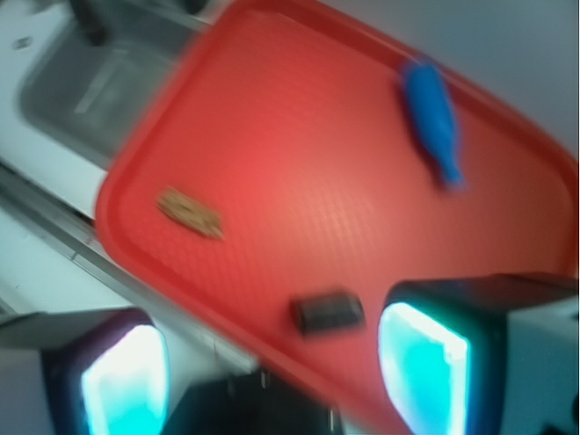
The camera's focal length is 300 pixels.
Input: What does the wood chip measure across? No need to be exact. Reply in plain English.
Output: For the wood chip, the width is 21 millimetres.
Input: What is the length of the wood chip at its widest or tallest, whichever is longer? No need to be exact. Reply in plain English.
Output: The actual length of the wood chip is close to 62 millimetres.
